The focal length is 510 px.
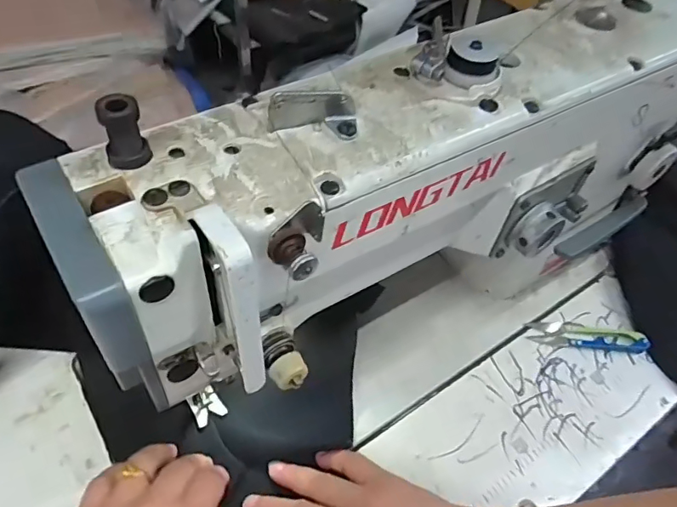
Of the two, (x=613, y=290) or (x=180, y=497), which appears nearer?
(x=180, y=497)

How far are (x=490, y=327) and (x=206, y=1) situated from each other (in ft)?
4.025

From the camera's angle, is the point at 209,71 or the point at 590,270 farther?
the point at 209,71

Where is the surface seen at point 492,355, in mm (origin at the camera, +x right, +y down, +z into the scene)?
(131, 87, 437)

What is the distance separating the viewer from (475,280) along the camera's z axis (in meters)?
0.475

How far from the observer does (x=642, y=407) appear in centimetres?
42.3

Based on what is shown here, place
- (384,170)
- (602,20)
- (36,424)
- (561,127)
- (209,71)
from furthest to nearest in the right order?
(209,71) → (561,127) → (36,424) → (602,20) → (384,170)

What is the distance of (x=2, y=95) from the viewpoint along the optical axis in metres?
1.211

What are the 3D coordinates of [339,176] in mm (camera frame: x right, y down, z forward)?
(1, -34, 227)

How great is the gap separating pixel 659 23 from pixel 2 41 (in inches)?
63.52

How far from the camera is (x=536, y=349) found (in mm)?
446

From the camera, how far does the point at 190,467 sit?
1.015 ft

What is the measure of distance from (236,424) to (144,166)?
22.7 centimetres

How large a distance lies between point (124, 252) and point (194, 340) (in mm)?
76

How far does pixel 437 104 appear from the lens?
261mm

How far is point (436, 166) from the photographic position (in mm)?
253

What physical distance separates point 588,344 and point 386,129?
0.310 m

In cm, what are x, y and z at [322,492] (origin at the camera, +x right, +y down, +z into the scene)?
(-1.0, 14.9, 32.1)

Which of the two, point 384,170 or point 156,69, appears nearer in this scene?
point 384,170

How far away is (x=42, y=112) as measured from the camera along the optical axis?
3.971 feet

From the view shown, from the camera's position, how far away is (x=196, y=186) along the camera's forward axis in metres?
0.212

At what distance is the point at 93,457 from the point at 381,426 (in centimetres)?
20.6

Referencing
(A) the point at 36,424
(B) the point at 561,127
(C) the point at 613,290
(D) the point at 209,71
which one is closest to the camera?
(A) the point at 36,424
